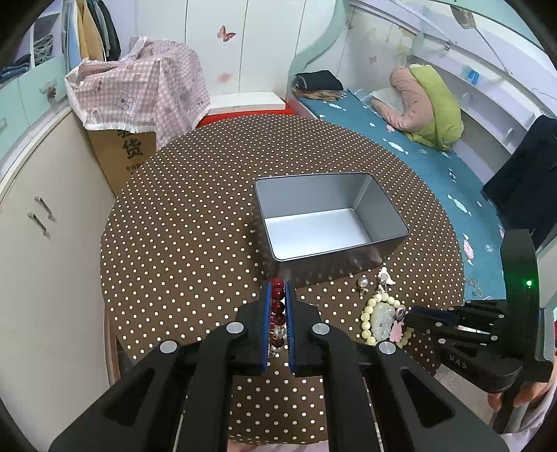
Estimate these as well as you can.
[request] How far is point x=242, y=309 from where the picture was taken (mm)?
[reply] 93
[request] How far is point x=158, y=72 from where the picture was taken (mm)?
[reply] 555
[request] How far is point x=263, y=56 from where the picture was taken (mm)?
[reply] 1176
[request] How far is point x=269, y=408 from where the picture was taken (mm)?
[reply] 146
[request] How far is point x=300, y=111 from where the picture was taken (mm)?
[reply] 1339
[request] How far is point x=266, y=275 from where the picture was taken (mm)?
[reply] 217
